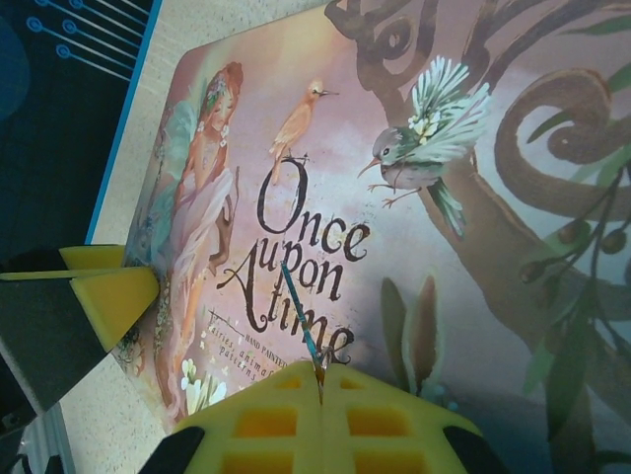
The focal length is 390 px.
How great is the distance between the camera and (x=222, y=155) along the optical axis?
167 millimetres

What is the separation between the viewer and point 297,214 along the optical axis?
0.122 metres

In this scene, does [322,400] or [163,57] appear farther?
[163,57]

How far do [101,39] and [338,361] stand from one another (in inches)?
27.65

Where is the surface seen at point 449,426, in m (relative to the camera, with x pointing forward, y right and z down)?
(0.063, 0.022, 0.030)

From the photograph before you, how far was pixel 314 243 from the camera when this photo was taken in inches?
4.48

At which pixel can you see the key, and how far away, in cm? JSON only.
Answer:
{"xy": [301, 316], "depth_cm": 11.4}

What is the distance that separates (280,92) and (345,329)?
0.089 metres

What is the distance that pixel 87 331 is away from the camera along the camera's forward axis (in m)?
0.162

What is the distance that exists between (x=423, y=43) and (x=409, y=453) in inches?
3.57

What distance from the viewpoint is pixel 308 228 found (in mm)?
117

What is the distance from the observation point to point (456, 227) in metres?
0.082

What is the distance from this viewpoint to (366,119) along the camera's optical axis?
105 millimetres

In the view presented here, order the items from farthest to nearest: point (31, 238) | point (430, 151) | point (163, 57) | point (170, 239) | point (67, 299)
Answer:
1. point (31, 238)
2. point (163, 57)
3. point (170, 239)
4. point (67, 299)
5. point (430, 151)

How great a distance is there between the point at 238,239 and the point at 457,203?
88 mm

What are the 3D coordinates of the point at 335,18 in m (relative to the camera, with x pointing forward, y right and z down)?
(0.123, 0.006, -0.071)

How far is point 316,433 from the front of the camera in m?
0.061

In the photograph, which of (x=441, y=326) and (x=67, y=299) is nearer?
(x=441, y=326)
